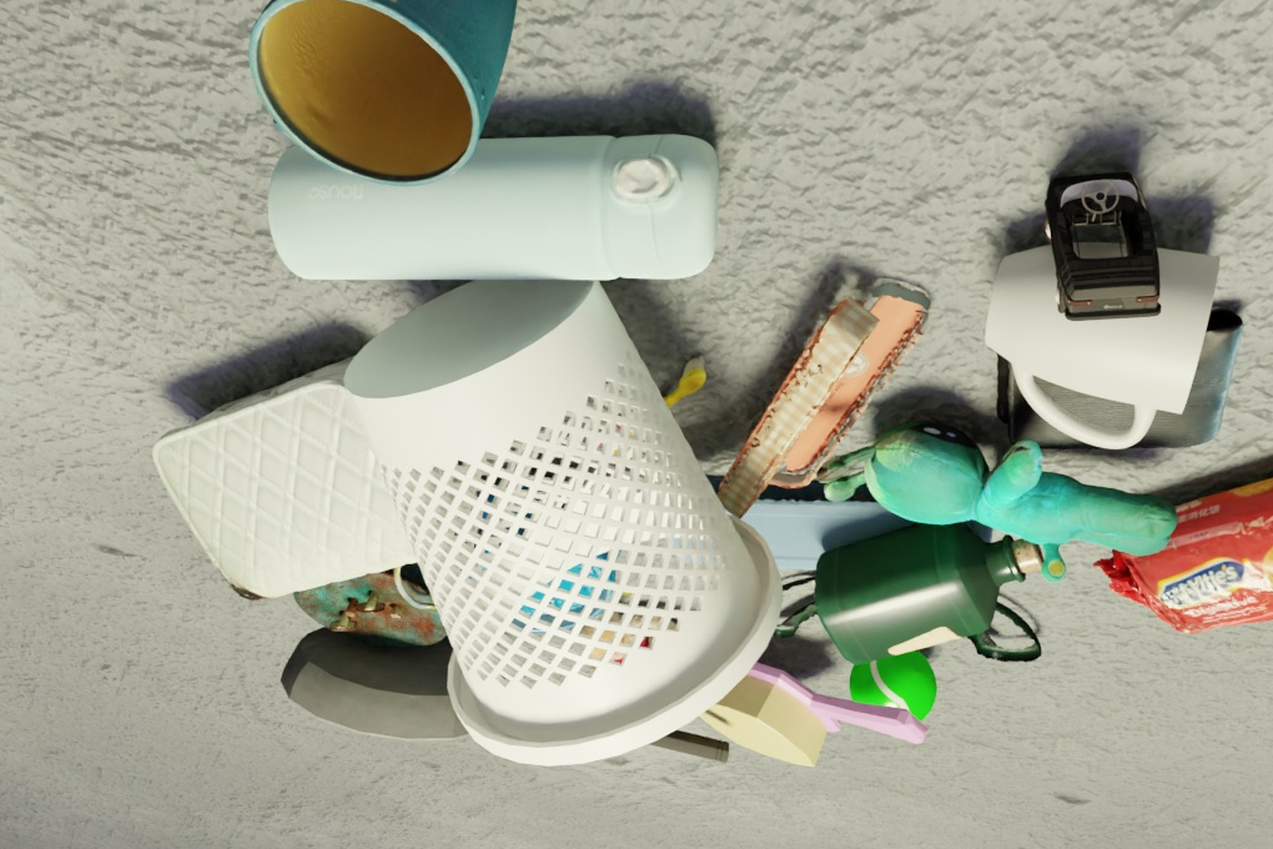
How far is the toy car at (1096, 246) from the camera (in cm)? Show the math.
Edge pixels: (1102, 173), (1102, 317)
True span across the line of sight ≈ 6.0 cm
Span in pixels = 317 − 173 = 144 px
Focal length ≈ 1150 px
Depth = focal length × true span ÷ span in pixels = 1150 × 6.0 ÷ 144 = 47.9 cm
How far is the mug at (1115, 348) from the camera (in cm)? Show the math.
Edge pixels: (984, 337), (1205, 337)
True span across the line of sight ≈ 10.4 cm
Span in pixels = 1205 − 984 = 221 px
Depth = focal length × true span ÷ span in pixels = 1150 × 10.4 ÷ 221 = 54.1 cm
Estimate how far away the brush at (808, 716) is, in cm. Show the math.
Edge pixels: (737, 684), (919, 744)
True span across the line of sight ≈ 14.6 cm
Span in pixels = √((919 − 737)² + (744 − 684)²) = 192 px
Depth = focal length × true span ÷ span in pixels = 1150 × 14.6 ÷ 192 = 87.4 cm
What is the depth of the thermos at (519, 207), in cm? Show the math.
Edge pixels: (266, 207), (718, 207)
True span across the line of sight ≈ 21.0 cm
Span in pixels = 718 − 266 = 452 px
Depth = focal length × true span ÷ span in pixels = 1150 × 21.0 ÷ 452 = 53.4 cm
